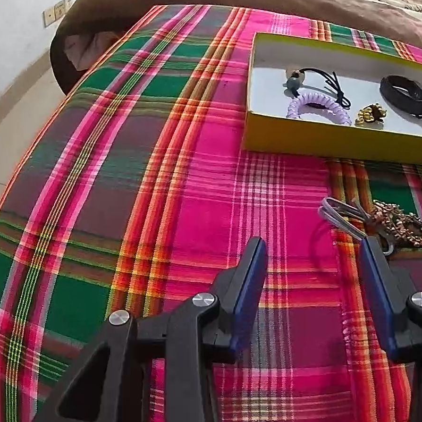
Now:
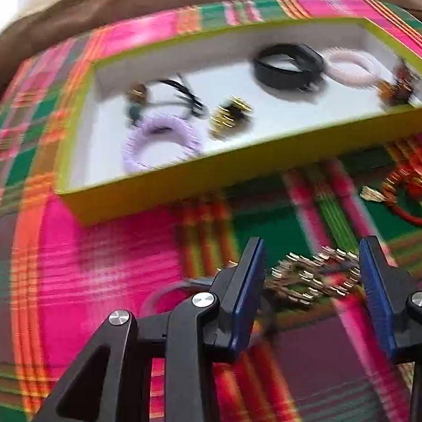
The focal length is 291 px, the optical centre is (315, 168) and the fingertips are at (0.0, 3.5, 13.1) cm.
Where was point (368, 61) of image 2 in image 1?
out of view
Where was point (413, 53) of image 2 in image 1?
out of view
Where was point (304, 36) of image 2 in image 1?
[416, 77]
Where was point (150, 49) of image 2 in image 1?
[300, 43]
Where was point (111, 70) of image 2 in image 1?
[265, 45]
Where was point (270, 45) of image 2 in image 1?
[393, 74]
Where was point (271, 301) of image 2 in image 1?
[393, 239]
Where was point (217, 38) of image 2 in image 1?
[353, 55]
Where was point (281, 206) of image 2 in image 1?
[401, 183]
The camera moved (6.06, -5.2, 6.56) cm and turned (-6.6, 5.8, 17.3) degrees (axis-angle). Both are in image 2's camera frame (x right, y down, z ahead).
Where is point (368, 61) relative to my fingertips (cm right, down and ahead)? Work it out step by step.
In image 1: out of view, so can't triangulate
Estimated depth: about 26.1 cm
Right of the camera: about 5.1 cm
Down from the camera: about -10.2 cm
Offset = (right, down, depth) - fingertips = (5.1, -10.2, 26.1) - (0.0, 3.5, 13.1) = (5.1, -13.7, 13.0) cm
Between the fingers? no
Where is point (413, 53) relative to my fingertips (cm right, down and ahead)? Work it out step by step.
In image 1: out of view, so can't triangulate
Estimated depth: about 23.8 cm
Right of the camera: about 8.9 cm
Down from the camera: about -10.4 cm
Offset = (right, down, depth) - fingertips = (8.9, -10.4, 23.8) - (0.0, 3.5, 13.1) = (8.9, -13.9, 10.7) cm
Between the fingers? no
